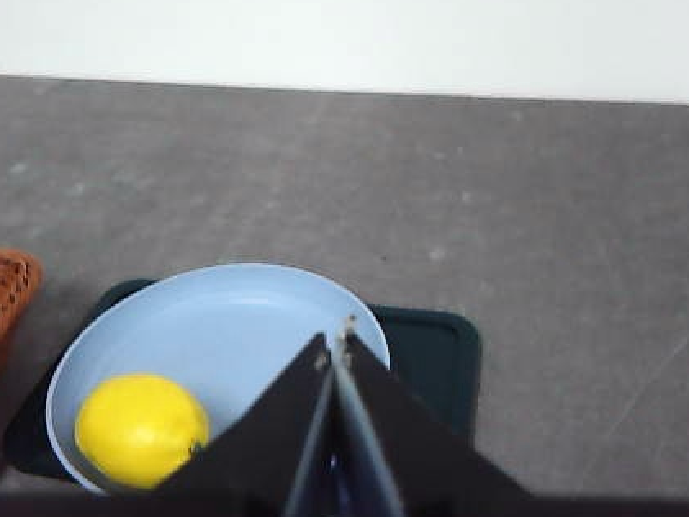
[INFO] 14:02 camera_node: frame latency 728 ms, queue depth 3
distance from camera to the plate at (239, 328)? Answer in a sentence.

Its depth is about 49.6 cm.

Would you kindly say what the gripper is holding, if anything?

Nothing that can be seen

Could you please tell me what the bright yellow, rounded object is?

It looks like a lemon.

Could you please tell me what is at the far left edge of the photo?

It is an orange object with a woven look, only partly in view.

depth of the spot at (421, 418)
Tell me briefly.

Estimated at 10.0 cm.

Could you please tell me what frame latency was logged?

The logged frame latency was 728 ms.

